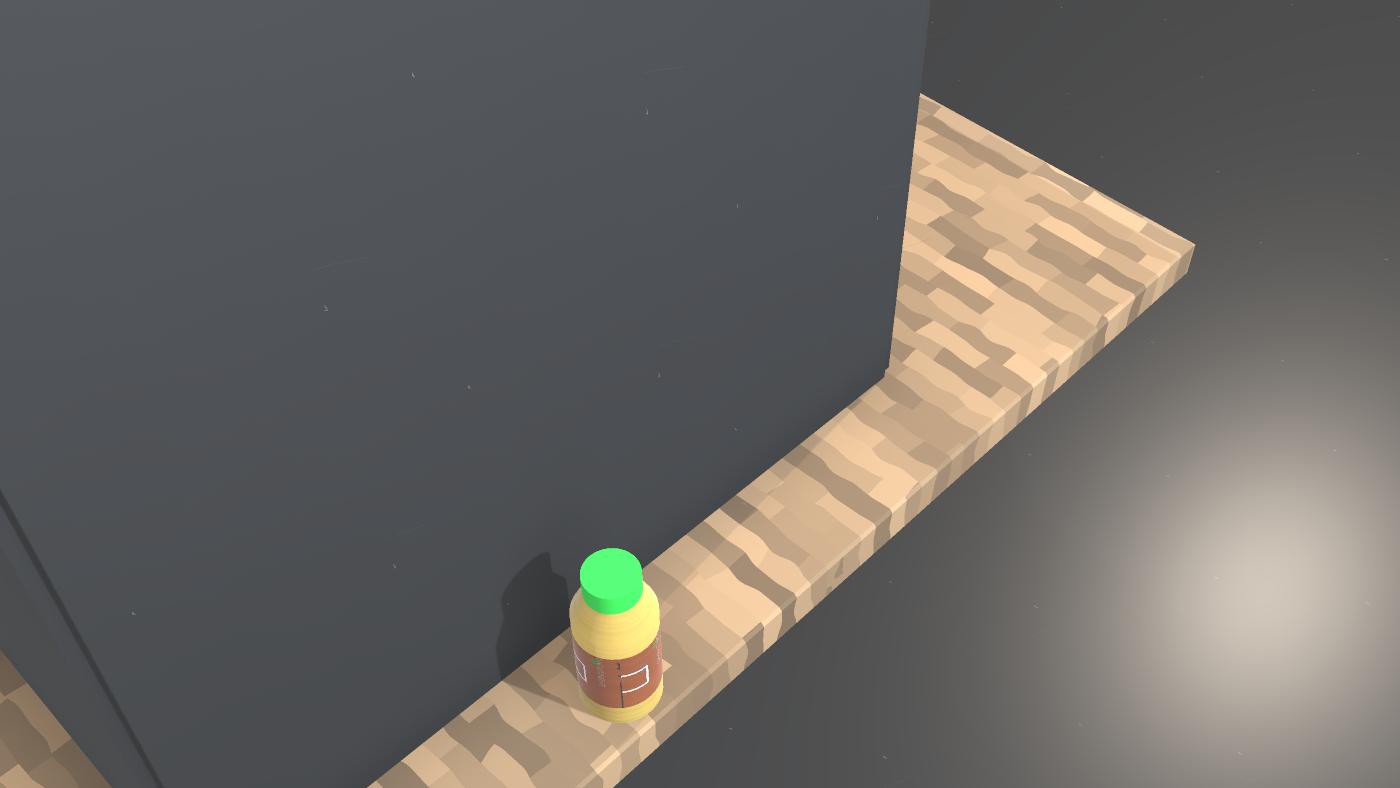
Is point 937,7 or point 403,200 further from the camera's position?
point 937,7

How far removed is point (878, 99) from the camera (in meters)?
0.797

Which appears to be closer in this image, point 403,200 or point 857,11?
point 403,200

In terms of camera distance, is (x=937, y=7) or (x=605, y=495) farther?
(x=937, y=7)

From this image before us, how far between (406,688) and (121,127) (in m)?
0.372

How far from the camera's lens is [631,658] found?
0.781 metres

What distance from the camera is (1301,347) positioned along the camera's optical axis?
6.666ft

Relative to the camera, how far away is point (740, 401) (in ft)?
2.838

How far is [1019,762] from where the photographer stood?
5.392ft

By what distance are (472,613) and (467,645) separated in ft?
0.074

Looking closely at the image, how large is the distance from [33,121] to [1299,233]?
199.9cm

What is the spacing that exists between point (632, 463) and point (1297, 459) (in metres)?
1.329

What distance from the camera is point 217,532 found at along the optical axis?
2.015 ft

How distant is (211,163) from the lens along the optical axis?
515mm

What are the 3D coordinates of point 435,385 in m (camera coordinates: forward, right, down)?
(0.663, -0.111, -0.004)

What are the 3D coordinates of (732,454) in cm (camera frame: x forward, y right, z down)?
(89.2, 1.8, 3.4)

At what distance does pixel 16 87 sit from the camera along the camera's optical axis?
45.0cm
